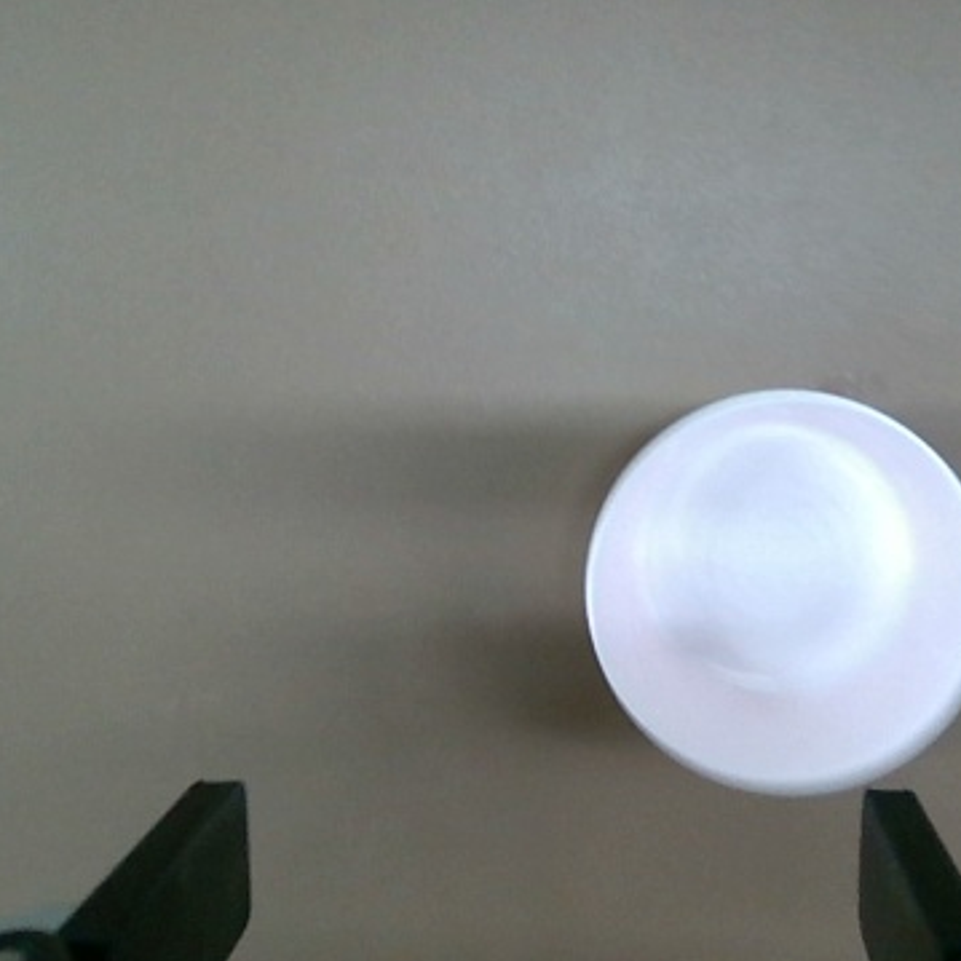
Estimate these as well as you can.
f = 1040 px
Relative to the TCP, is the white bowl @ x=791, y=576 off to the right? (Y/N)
Y.
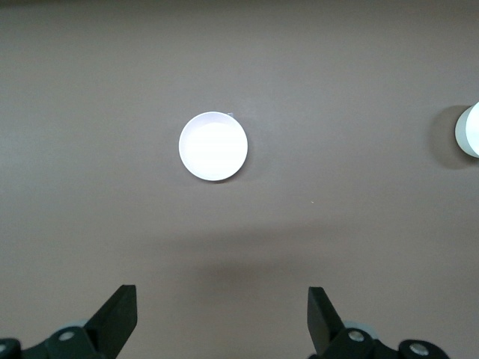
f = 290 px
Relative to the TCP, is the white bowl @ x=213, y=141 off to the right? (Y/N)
N.
